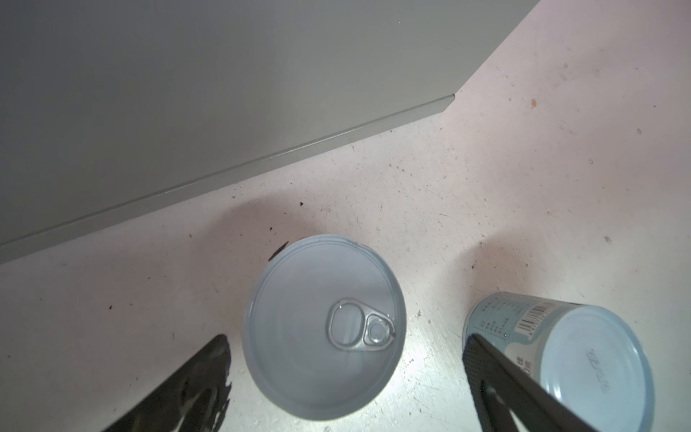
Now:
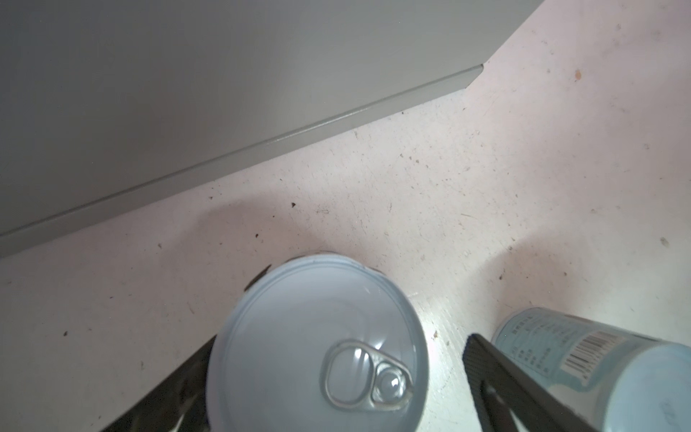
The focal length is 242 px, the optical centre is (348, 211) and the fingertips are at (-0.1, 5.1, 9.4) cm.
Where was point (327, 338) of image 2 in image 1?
[330, 296]
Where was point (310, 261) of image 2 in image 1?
[317, 240]
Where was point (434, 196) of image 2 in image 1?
[417, 199]
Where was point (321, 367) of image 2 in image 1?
[325, 318]
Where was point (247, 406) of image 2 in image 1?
[271, 346]
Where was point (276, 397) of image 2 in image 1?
[292, 339]
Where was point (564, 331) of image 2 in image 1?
[520, 305]
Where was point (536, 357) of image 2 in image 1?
[498, 326]
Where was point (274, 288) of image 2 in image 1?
[290, 259]
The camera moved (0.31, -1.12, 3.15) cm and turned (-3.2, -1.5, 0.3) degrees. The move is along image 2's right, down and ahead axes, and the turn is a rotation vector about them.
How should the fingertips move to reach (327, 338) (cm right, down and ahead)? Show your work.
Match in image 1: (330, 296)
Lens distortion: small
Corrected for the turn = (330, 296) rotated by (3.2, 1.5, -0.3) degrees = (337, 281)
Shift in y = 281 - 338 = -57 px
Pixels from centre = 281 - 211 = 70 px
Depth = (focal length × move down - pixels from centre × move ahead) / shift = (242 × (-1.12) - 70 × 3.15) / (-57) = (-271.04 - 220.5) / (-57) = -491.54 / (-57) = 8.6 cm
Right of the camera ≈ -0.7 cm
Down from the camera ≈ 4.2 cm
Offset = (right, down, depth) - fingertips = (-0.7, 4.2, 8.6) - (-0.1, 5.1, 9.4) = (-0.6, -0.9, -0.8) cm
If I closed now, would that point be between the fingertips? maybe
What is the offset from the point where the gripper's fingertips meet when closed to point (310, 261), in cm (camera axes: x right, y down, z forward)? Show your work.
Match in image 1: (317, 240)
Lens distortion: small
Corrected for the turn = (317, 240) rotated by (3.2, 1.5, -0.3) degrees = (324, 226)
Shift in y = 226 - 261 = -35 px
Pixels from centre = 226 - 211 = 15 px
Depth = (focal length × move down - pixels from centre × move ahead) / shift = (242 × (-1.12) - 15 × 3.15) / (-35) = (-271.04 - 47.25) / (-35) = -318.29 / (-35) = 9.1 cm
Right of the camera ≈ -1.4 cm
Down from the camera ≈ 1.7 cm
Offset = (right, down, depth) - fingertips = (-1.4, 1.7, 9.1) - (-0.1, 5.1, 9.4) = (-1.3, -3.4, -0.3) cm
If I closed now, would that point be between the fingertips? no
